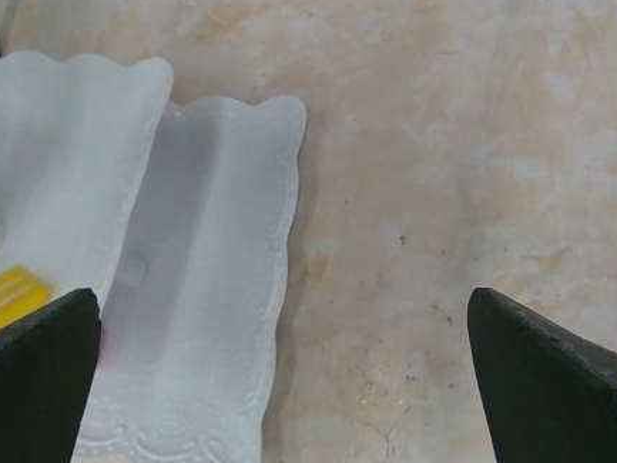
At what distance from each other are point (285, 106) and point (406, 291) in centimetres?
14.4

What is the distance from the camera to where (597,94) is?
36.9 cm

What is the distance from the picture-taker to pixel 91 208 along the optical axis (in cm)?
28.8

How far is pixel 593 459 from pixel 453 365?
0.276 meters

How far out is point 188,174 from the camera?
0.429 metres

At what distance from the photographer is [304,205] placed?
40.9 cm

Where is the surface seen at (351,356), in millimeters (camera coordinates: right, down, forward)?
(26, 76, 377)

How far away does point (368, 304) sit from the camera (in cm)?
38.1

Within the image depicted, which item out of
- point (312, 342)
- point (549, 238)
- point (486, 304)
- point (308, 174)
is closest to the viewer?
point (486, 304)

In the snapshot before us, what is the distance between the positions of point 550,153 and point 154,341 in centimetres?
27.9

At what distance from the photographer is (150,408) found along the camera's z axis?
1.309 ft

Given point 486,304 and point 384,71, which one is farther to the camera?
point 384,71

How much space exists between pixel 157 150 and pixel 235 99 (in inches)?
2.78

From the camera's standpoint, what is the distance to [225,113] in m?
0.421

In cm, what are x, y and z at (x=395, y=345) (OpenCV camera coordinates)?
(5.2, 6.8, 37.1)

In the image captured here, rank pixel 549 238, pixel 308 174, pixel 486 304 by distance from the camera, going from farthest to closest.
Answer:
pixel 308 174
pixel 549 238
pixel 486 304

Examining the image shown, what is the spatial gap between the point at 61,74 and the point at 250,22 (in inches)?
7.23

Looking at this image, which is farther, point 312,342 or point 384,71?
point 384,71

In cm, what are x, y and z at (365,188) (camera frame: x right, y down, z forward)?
(3.7, -2.8, 39.9)

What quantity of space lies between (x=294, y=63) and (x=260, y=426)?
246mm

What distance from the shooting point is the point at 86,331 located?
0.136 metres

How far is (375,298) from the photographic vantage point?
38.1cm
